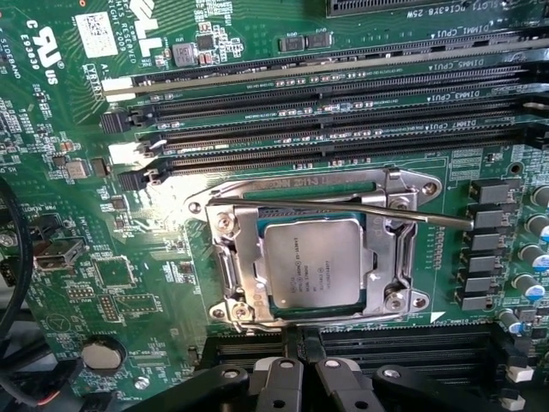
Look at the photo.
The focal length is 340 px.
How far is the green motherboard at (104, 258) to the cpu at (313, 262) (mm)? About 96 millimeters.
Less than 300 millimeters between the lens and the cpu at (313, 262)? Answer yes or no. Yes.
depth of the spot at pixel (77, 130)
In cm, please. About 13.1 centimeters.
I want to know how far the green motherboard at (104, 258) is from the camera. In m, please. About 0.155 meters.
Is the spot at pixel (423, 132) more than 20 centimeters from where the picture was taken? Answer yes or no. No.
